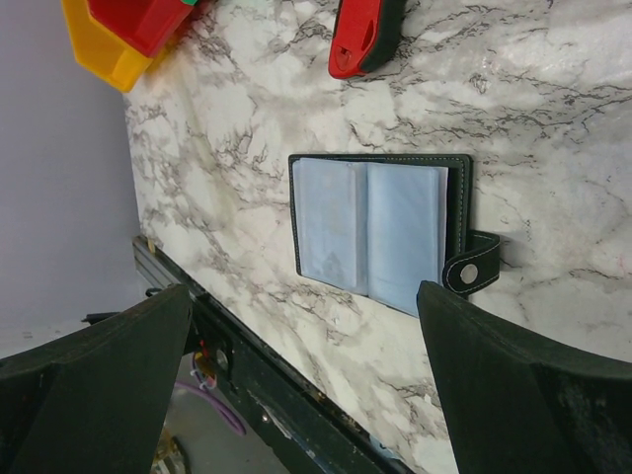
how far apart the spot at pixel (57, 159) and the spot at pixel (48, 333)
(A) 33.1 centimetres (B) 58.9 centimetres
A
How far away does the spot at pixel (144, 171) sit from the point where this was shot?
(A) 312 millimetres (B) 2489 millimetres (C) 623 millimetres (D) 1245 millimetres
C
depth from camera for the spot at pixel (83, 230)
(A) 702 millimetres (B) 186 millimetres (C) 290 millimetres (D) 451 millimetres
A
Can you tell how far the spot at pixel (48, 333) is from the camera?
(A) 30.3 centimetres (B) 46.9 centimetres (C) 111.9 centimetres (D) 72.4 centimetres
D
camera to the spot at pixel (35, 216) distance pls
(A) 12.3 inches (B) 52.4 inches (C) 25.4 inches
C
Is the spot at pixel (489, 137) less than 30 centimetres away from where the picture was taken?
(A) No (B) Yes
B
